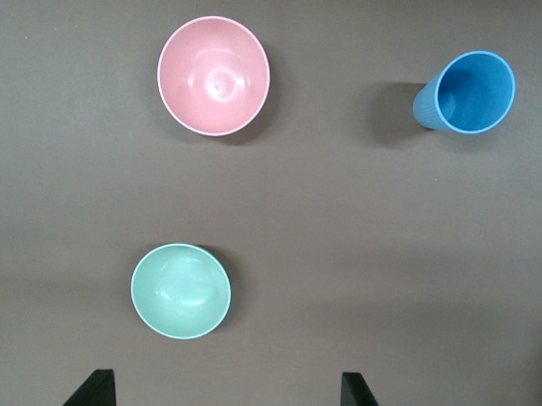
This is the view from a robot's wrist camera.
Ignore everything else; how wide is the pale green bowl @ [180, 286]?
Around 13.4 cm, I'd say.
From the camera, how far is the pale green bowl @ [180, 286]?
Roughly 56.1 cm.
